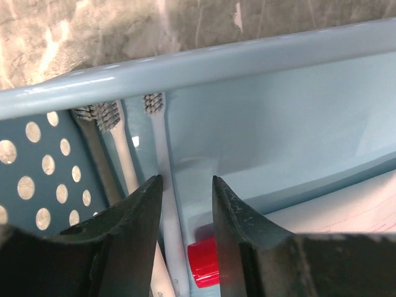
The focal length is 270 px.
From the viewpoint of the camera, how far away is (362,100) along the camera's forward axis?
0.14 m

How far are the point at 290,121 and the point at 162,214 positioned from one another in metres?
0.09

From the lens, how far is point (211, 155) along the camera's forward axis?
5.95 inches

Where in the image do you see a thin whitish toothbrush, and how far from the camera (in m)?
(161,142), 0.143 m

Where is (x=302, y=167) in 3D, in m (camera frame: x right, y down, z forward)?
(0.062, 0.011, 0.159)

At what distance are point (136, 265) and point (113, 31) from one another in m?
0.10

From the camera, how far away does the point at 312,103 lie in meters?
0.14

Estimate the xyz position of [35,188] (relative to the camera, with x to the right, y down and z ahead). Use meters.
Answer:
(-0.054, 0.013, 0.088)

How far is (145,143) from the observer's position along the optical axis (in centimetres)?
14.5

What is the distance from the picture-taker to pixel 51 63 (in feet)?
0.41

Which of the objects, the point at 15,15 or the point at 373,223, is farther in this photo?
the point at 373,223

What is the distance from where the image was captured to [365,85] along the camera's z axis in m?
0.14

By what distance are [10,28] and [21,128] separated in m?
0.06

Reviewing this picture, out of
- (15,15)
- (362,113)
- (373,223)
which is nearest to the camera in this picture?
(15,15)

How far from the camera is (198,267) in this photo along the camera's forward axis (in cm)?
15.6

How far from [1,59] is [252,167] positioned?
0.14 m

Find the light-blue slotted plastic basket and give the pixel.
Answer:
(196,62)

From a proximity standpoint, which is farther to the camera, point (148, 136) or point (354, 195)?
point (354, 195)

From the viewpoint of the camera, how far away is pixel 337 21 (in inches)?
4.92
